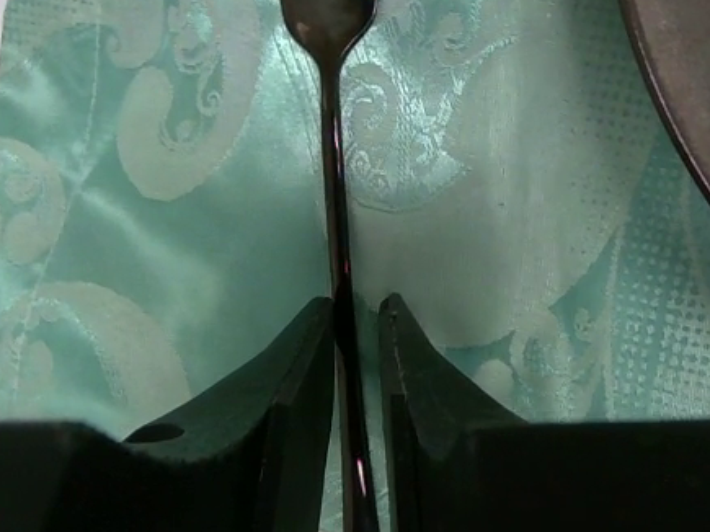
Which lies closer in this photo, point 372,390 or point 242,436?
point 242,436

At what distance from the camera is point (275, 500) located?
0.070 metres

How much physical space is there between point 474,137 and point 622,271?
1.64 inches

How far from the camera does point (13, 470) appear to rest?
33 mm

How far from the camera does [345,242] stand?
149 mm

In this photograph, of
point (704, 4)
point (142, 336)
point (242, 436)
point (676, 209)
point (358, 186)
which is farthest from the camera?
point (142, 336)

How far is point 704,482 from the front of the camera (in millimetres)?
31

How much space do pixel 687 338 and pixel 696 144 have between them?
4.8 centimetres

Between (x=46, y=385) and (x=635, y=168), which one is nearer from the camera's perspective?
(x=635, y=168)

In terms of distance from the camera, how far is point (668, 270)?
12.9cm

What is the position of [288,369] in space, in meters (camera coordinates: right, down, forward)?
(-0.010, 0.015, 0.099)

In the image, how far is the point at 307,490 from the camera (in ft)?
0.318

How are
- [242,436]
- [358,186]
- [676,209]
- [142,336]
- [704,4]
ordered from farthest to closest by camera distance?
[142,336] → [358,186] → [676,209] → [704,4] → [242,436]

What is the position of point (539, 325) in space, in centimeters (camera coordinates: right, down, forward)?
(4.0, 1.3, 13.9)

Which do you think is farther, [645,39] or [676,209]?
[676,209]

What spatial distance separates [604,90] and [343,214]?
0.062 meters

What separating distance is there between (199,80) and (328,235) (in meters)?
0.049

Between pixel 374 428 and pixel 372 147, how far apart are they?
6.5cm

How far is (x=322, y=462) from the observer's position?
0.389ft

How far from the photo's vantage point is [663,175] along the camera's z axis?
126 millimetres

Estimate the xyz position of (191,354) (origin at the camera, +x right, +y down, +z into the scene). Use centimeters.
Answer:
(-4.1, 2.2, 16.4)

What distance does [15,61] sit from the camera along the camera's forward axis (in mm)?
172

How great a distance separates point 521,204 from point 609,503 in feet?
0.362
